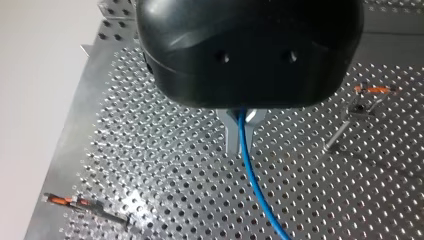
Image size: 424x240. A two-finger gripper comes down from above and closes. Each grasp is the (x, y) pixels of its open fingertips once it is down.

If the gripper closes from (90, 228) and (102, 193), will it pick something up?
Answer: No

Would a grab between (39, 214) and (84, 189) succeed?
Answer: Yes

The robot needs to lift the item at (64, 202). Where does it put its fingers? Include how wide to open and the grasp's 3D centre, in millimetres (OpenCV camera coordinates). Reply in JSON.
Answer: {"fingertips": [[58, 227], [77, 181]], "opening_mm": 48, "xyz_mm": [-153, 78, 318]}

